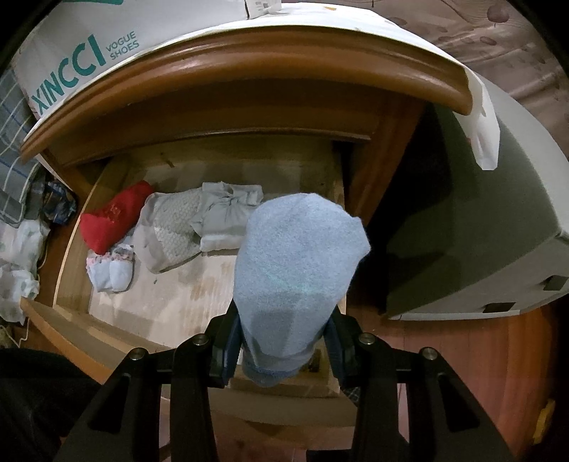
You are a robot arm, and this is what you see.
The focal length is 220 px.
Which would the camera see as farther away: the surface at [280, 270] or the surface at [178, 145]?
=> The surface at [178, 145]
At which pixel can you see the wooden drawer, and how far away, in meters?
=> [171, 295], 0.232m
